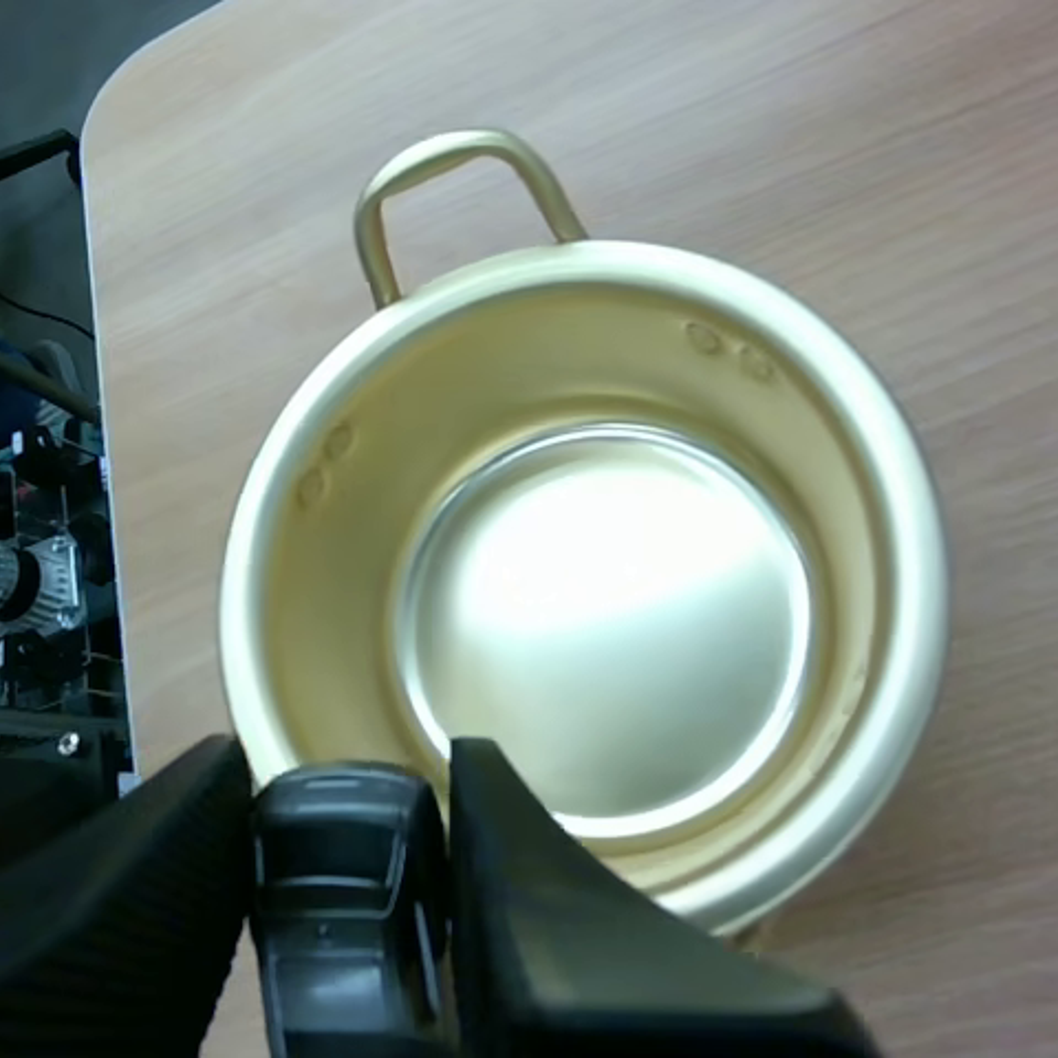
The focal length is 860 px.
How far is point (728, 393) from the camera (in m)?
0.217
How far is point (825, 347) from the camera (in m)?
0.182
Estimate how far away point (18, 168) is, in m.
1.507
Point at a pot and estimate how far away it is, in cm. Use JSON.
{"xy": [596, 512], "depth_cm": 24.8}
